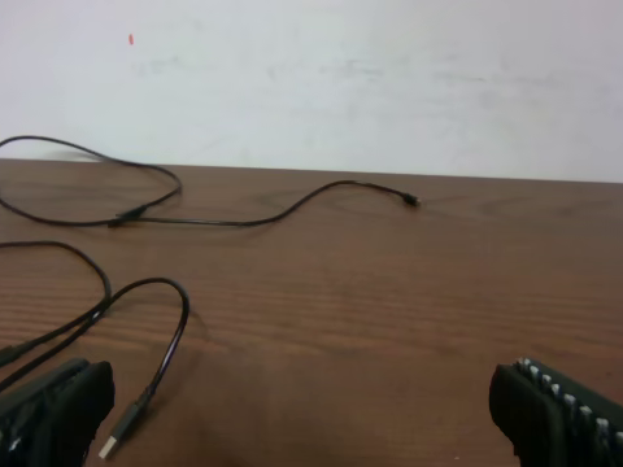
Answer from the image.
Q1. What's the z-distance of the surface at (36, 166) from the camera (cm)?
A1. The surface at (36, 166) sits about 58.0 cm away.

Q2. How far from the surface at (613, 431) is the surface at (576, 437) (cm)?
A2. roughly 1.0 cm

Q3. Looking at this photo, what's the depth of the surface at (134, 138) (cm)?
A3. Approximately 59.1 cm.

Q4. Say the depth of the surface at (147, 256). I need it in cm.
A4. I'd say 41.7 cm.

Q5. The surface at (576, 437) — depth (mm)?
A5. The surface at (576, 437) sits about 74 mm away.

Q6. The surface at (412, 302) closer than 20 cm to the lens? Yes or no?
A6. no

